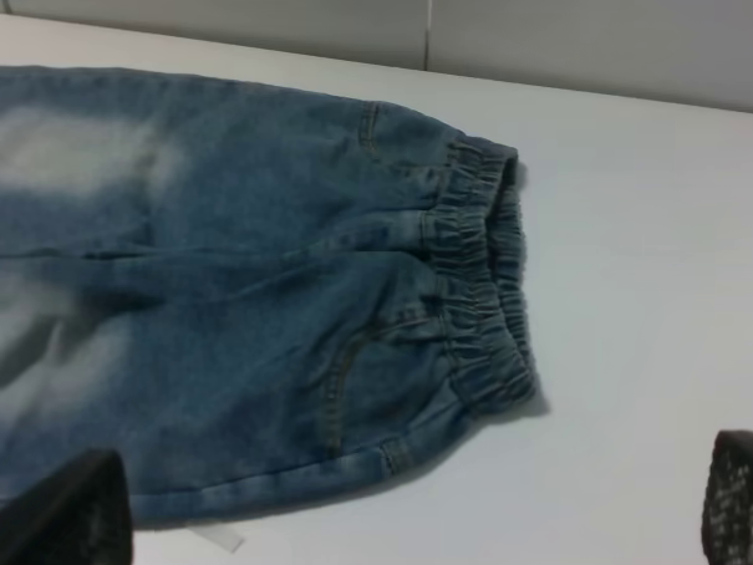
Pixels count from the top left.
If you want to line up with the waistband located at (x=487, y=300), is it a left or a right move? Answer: Relative to my fingers, the waistband located at (x=487, y=300) is on my right.
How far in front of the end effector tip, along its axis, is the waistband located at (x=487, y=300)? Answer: The remaining forward travel before the fingers are even with the waistband located at (x=487, y=300) is 13 in.
